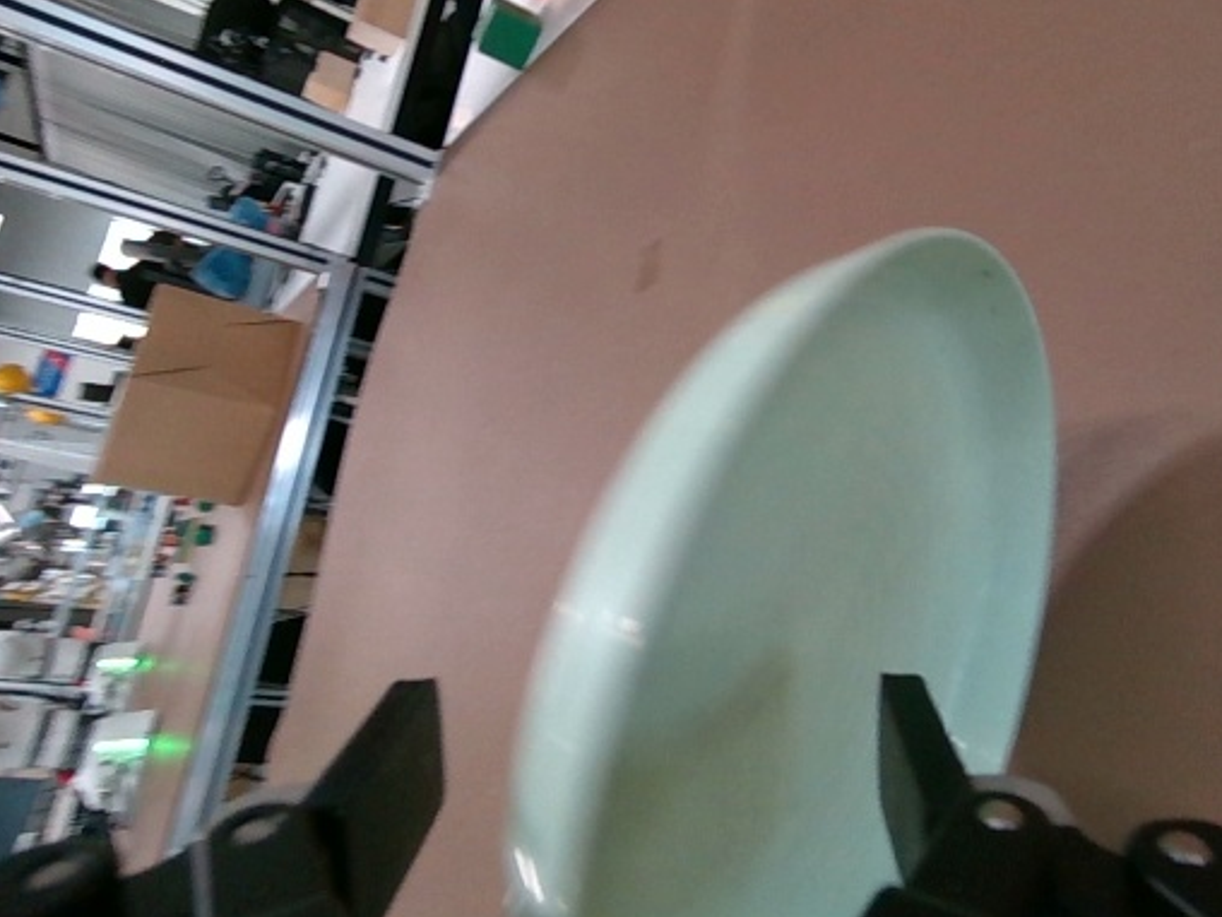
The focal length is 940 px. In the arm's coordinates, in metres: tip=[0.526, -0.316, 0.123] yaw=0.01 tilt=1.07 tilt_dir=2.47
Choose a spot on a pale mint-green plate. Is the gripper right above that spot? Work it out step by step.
Pale mint-green plate: pixel (826, 513)
Spot straight below the gripper: (661, 707)
Error right in the image ≈ 0.015 m
Error up in the image ≈ 0.036 m
Image right, in the arm's axes = (cos(yaw), sin(yaw)) = (cos(0.01), sin(0.01)) = (1.000, 0.010)
Image up, in the arm's axes = (-sin(yaw), cos(yaw)) = (-0.010, 1.000)
Move = error right × image right + error up × image up = 0.015 × (1.000, 0.010) + 0.036 × (-0.010, 1.000) = (0.015, 0.036) m
Target = tip + move = (0.526, -0.316) + (0.015, 0.036) = (0.541, -0.280) m
Length of the move = √(0.015² + 0.036²) = 0.039 m
Lined up (within 0.02 m)? 0.039 ≥ 0.02, so no
